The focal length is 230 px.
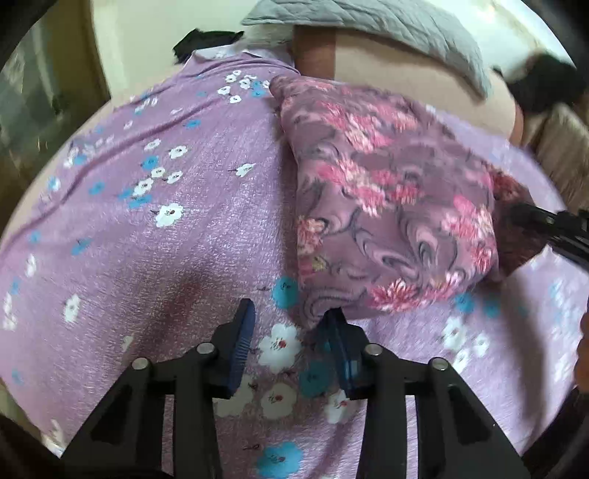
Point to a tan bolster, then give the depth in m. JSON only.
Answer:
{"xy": [405, 74], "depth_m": 0.385}

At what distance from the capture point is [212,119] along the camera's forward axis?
0.261 m

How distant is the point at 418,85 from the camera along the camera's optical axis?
0.398m

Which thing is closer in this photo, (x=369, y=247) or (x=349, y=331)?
(x=349, y=331)

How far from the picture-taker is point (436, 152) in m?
0.175

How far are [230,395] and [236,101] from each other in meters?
0.372

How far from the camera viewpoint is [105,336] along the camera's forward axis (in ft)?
0.343

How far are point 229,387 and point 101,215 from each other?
0.204 meters

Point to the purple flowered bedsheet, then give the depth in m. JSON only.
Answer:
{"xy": [154, 240], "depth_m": 0.150}

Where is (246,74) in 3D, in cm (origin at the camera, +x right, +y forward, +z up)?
(-9.0, 36.2, 35.3)

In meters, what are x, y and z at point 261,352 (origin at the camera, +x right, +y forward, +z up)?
(-0.016, 0.115, -0.057)

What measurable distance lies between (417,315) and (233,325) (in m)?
0.117

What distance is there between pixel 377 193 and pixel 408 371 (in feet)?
0.353

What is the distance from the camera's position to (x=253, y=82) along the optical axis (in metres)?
0.319

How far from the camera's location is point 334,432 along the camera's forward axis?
0.303ft

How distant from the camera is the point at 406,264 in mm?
110

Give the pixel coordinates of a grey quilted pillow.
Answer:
(387, 26)

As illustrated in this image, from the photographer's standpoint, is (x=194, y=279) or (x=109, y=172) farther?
(x=109, y=172)

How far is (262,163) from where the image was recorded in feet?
0.674

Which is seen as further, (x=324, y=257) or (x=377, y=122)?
(x=377, y=122)

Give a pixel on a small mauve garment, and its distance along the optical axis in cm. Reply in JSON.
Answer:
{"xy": [390, 220], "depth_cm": 12.6}
